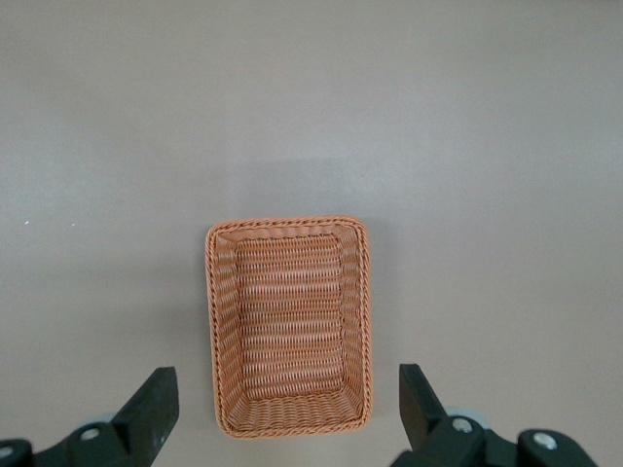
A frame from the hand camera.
depth reading for the spot at <349, 121> = 0.614 metres
the spot at <599, 421> z distance from camera = 0.674 metres
est. distance the spot at <599, 421> to the spot at <131, 77> = 0.999 metres
distance camera to the spot at <131, 77> = 0.593 metres
